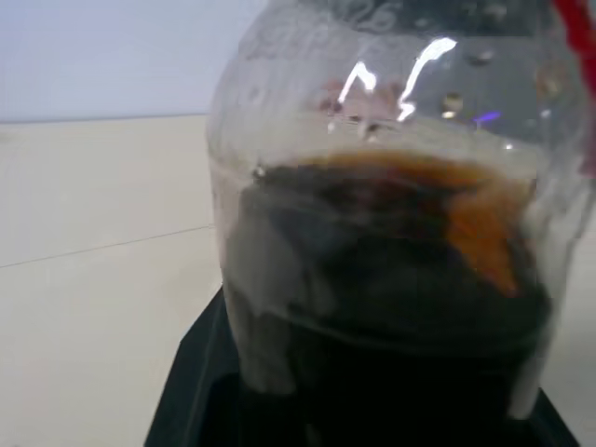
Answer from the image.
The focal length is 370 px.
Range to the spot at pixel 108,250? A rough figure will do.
~0.26 m

